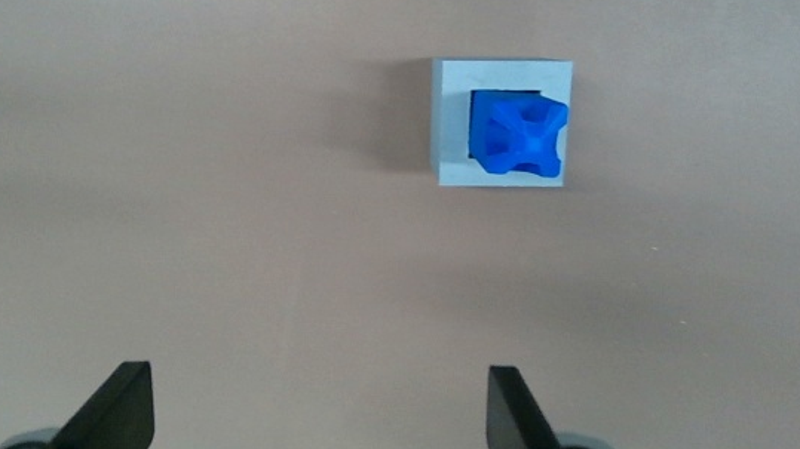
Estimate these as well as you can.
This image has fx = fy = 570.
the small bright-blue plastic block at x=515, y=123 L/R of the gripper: right
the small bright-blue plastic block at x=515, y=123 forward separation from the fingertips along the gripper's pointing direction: 0.201 meters
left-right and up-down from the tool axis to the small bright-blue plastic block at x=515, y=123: right: 0.099 meters / up: 0.055 meters
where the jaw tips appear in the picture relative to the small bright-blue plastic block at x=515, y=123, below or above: below
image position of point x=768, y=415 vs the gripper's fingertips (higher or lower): lower
